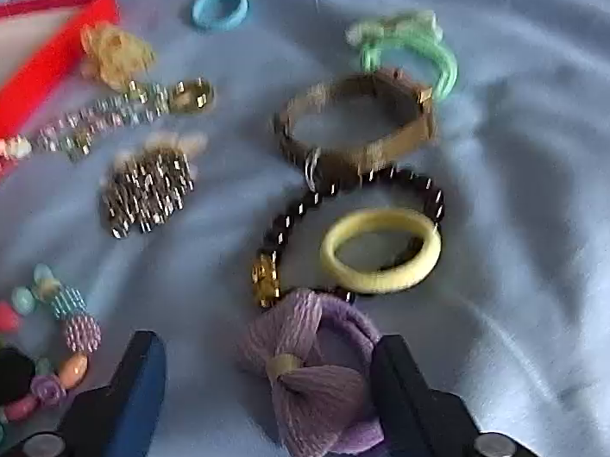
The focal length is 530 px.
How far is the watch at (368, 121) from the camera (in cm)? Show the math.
Real span ≈ 6.2 cm
Opposite edges: (281, 149), (433, 101)
Span in pixels = √((433 − 281)² + (149 − 101)²) = 159 px
Depth = focal length × real span ÷ span in pixels = 530 × 6.2 ÷ 159 = 20.7 cm
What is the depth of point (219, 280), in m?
0.17
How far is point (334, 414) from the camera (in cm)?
10.9
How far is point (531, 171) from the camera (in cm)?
16.8
